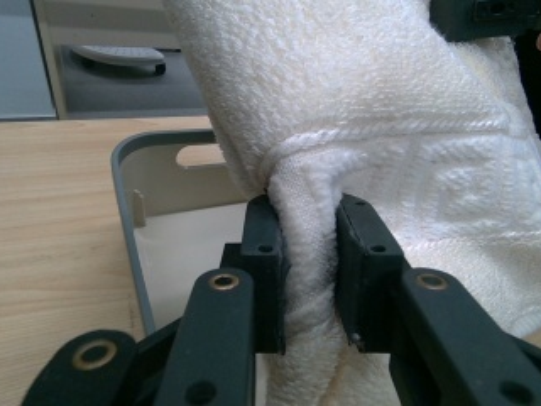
I need to know: is the surface at (109, 22) over 200 centimetres from the camera?
(A) Yes
(B) No

(B)

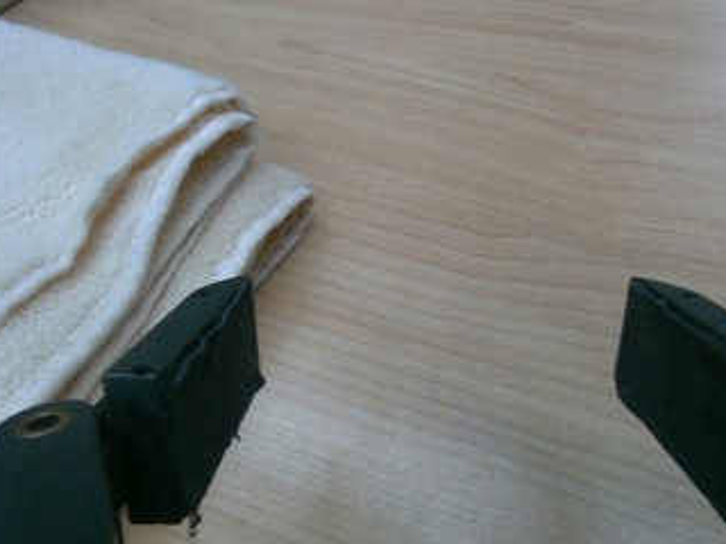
I need to know: is the surface at (715, 196) over 9 centimetres from the camera?
(A) No
(B) Yes

(B)

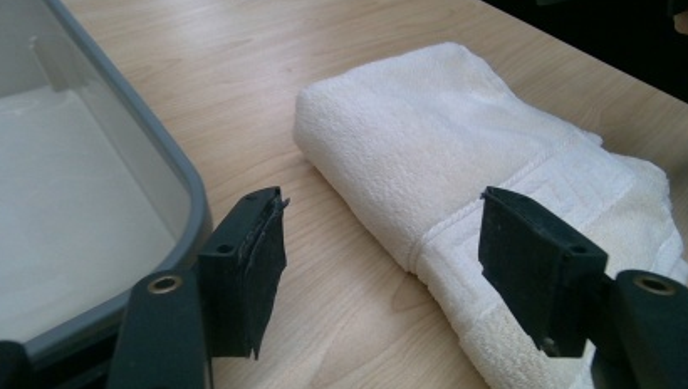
I need to know: is the surface at (222, 133) over 60 centimetres from the camera?
(A) Yes
(B) No

(B)

